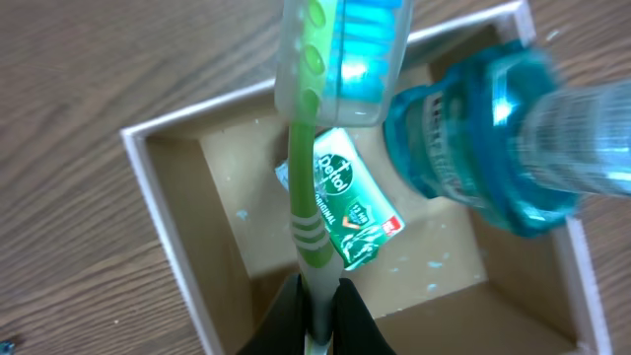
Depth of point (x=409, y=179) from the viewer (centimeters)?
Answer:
Maybe 23.1 cm.
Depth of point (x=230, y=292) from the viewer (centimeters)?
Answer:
It's about 20.1 cm away.
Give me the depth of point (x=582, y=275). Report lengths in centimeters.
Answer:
Somewhere near 16.0 cm.
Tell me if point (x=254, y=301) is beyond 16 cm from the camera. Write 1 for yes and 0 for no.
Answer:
1
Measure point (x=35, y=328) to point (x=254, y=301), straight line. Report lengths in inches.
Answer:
The distance is about 6.7 in.
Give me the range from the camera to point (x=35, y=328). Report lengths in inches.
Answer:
That's 9.7 in.
